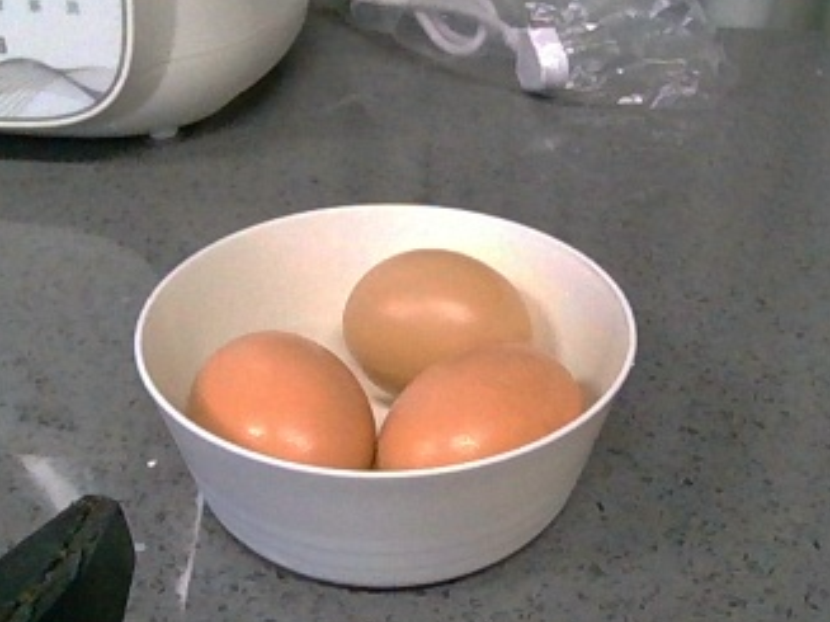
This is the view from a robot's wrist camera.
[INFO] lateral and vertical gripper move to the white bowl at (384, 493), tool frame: left: 19 mm; down: 62 mm
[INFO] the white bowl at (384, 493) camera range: 197 mm
